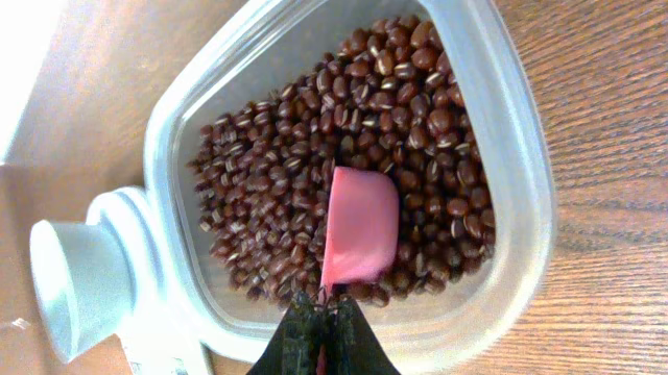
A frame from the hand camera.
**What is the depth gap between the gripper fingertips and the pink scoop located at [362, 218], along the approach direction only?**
approximately 0.8 in

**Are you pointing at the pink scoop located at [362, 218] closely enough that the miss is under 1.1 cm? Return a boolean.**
false

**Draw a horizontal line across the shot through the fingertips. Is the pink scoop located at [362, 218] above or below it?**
above

